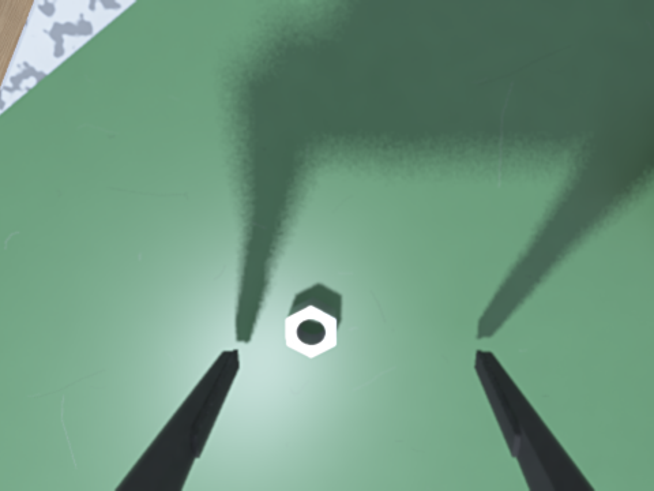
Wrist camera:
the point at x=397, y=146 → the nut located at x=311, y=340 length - 5.7 cm
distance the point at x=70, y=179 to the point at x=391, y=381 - 10.2 cm
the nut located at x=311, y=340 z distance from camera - 12.2 cm
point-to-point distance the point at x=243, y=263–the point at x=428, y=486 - 9.3 cm
